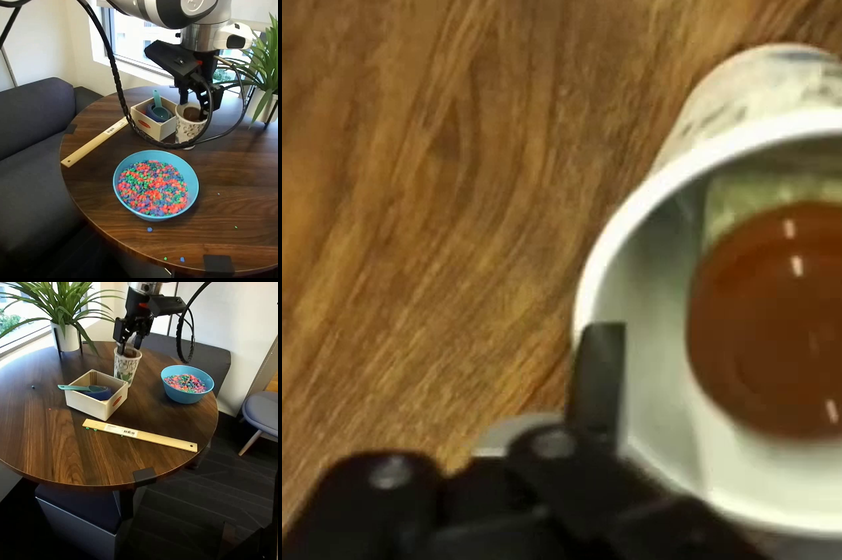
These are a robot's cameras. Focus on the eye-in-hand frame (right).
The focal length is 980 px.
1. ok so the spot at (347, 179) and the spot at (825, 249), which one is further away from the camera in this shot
The spot at (347, 179)
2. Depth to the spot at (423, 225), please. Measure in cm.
28.6 cm
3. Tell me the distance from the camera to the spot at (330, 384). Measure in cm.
31.4 cm
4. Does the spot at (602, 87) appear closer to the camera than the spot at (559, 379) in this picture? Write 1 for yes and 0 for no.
1
